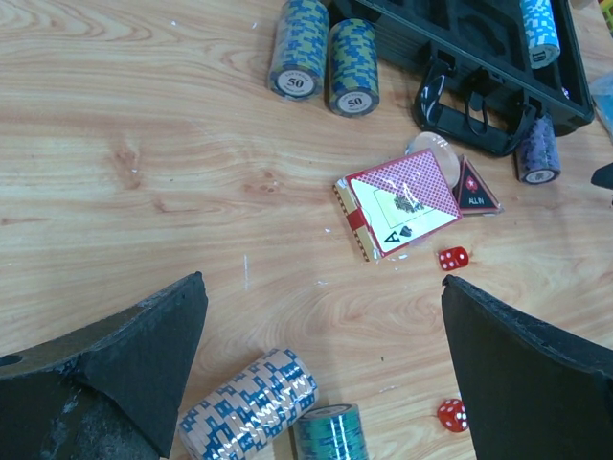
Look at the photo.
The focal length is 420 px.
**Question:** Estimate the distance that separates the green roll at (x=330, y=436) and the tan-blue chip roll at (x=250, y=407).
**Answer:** About 5.1 cm.

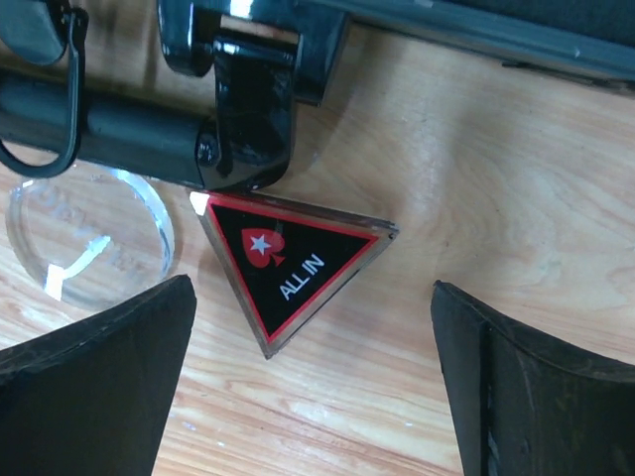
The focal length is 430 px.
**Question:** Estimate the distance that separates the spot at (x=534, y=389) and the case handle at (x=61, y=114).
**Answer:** About 13.1 cm.

